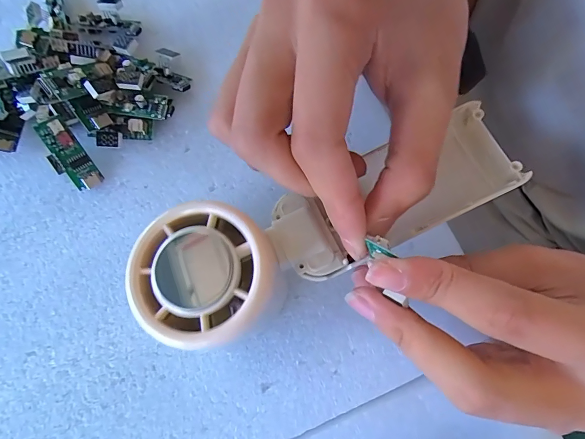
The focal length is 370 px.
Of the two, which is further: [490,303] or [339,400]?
[339,400]

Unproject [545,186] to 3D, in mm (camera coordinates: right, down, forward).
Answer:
(189, -24, 275)

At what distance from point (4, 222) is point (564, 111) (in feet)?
1.090

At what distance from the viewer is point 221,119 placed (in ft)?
0.448

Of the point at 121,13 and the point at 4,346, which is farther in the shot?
the point at 121,13

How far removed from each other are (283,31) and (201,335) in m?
0.107

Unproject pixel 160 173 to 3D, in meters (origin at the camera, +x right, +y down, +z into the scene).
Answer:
(-0.072, -0.025, 0.202)

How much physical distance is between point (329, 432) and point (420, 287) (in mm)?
95

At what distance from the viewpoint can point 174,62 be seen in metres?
0.213

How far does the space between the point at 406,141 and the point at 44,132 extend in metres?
0.178

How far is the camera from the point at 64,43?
0.667ft

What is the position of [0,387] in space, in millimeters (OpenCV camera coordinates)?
(-143, 82, 180)

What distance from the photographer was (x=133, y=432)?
0.569 feet

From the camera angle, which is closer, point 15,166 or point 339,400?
point 339,400

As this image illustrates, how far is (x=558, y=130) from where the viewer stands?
240mm

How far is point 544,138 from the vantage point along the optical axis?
0.252m

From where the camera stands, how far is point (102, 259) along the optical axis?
192 mm

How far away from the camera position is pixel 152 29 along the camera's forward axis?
8.89 inches

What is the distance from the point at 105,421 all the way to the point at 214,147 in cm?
14.7

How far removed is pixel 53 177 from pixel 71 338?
0.289 feet

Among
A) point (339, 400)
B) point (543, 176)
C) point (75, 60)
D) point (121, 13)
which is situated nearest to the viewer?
point (339, 400)

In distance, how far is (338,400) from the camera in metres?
0.176

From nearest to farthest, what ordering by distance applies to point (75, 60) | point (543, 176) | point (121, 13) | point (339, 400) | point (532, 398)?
point (532, 398) < point (339, 400) < point (75, 60) < point (121, 13) < point (543, 176)
